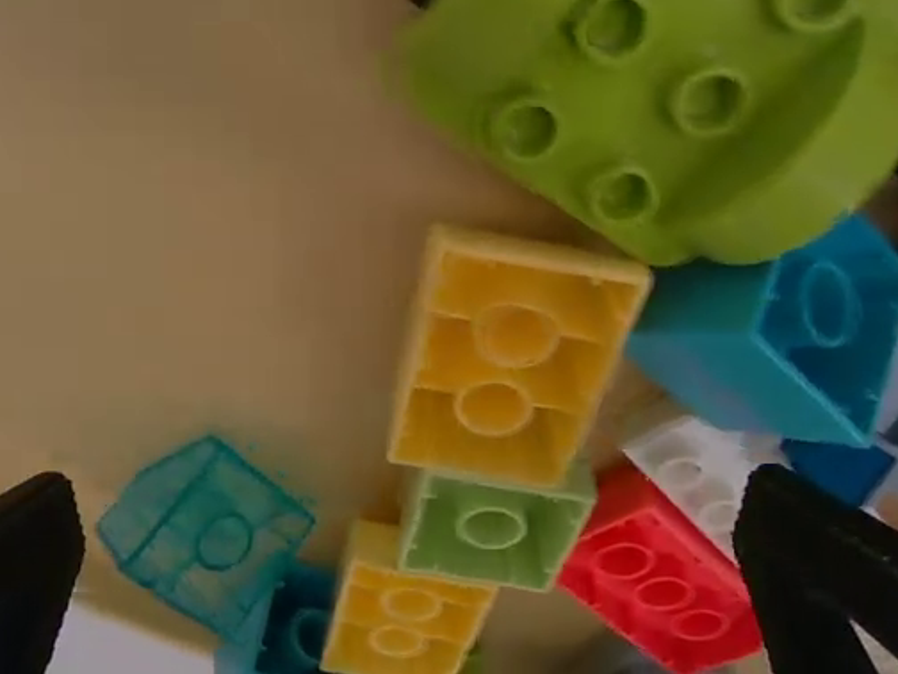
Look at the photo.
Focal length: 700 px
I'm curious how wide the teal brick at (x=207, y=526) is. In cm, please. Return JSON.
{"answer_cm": 4.4}
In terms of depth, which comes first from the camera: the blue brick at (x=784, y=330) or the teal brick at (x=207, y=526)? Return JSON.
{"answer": "blue brick"}
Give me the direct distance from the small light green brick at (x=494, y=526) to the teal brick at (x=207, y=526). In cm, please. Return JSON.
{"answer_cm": 6.7}
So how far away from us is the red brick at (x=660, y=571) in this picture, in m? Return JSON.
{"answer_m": 0.159}
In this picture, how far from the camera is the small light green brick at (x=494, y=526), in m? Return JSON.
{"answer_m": 0.140}
